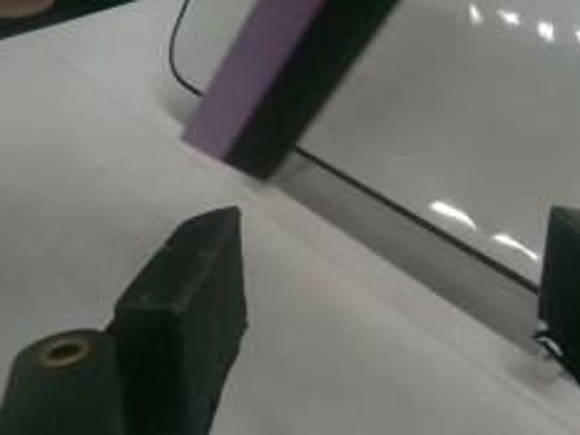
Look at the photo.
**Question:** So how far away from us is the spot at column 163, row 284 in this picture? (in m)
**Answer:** Approximately 0.075 metres.

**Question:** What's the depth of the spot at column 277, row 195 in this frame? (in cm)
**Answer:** Approximately 29.0 centimetres.

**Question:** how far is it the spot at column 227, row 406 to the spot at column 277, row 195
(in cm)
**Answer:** Approximately 12.2 centimetres.

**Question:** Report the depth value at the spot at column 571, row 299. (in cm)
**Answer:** Approximately 8.6 centimetres.

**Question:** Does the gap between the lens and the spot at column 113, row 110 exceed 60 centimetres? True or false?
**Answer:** False.

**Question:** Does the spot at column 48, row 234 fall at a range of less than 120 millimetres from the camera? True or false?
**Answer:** False.

